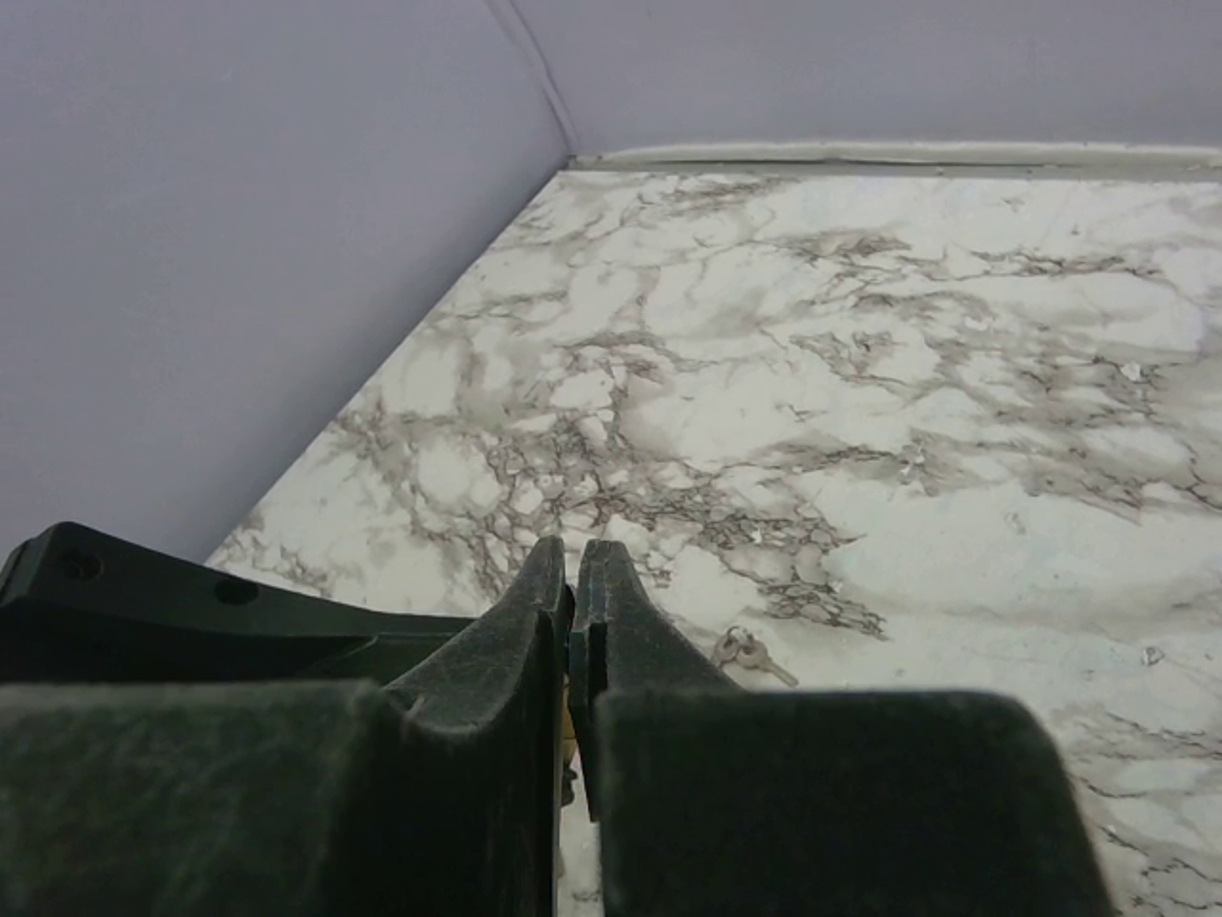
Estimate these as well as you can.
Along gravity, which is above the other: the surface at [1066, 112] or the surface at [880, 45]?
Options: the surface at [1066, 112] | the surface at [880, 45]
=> the surface at [880, 45]
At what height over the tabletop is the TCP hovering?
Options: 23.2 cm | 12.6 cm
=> 23.2 cm
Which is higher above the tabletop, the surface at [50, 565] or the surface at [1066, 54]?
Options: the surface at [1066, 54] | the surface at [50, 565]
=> the surface at [50, 565]
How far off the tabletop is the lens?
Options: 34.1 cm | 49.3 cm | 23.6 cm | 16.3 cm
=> 34.1 cm
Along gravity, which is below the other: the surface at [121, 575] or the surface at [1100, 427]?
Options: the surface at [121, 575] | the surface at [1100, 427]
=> the surface at [1100, 427]
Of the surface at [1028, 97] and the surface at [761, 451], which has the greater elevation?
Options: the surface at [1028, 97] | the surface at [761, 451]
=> the surface at [1028, 97]
